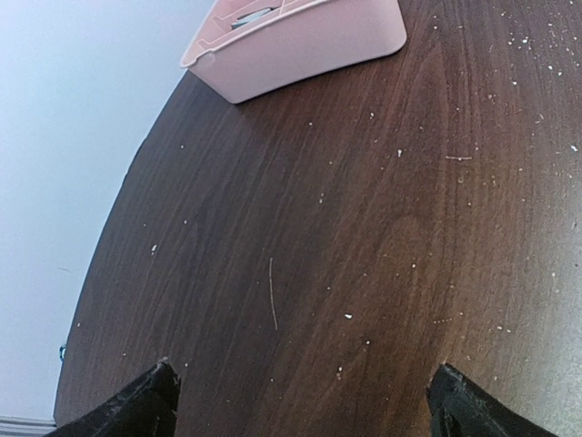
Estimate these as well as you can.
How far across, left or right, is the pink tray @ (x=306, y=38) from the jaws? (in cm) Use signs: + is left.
-0.3

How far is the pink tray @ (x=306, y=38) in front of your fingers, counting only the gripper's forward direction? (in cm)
22.9

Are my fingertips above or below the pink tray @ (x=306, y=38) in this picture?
below

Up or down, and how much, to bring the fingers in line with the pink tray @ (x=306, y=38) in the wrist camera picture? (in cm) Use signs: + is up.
14.3

